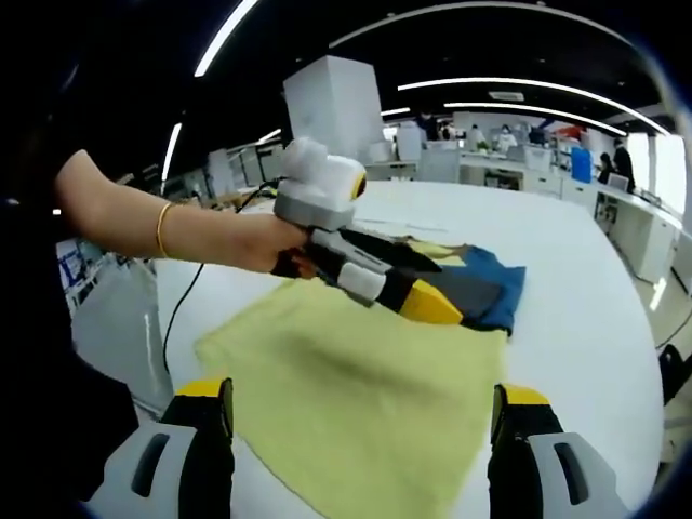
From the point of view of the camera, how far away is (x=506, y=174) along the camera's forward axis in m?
3.219

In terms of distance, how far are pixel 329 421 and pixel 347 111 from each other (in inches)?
130.11

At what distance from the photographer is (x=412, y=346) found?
23.5 centimetres

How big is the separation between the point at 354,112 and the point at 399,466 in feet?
11.264

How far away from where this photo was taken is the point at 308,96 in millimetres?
2436

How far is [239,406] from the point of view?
7.53 inches

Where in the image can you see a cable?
(174, 314)

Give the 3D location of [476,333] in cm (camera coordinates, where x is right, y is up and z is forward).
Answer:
(13.2, -6.2, 22.9)

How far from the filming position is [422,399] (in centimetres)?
17.8

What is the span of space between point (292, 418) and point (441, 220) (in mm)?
542

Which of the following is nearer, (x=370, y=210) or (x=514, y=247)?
(x=514, y=247)

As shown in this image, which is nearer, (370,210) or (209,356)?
(209,356)

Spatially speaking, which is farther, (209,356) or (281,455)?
(209,356)

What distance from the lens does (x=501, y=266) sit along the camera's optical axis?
315 millimetres

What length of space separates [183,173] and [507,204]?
6235mm

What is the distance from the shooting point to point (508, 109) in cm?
382.0

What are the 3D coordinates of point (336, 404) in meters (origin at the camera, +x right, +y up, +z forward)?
(-0.020, -0.116, 0.188)

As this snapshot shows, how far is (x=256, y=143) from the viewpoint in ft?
15.423
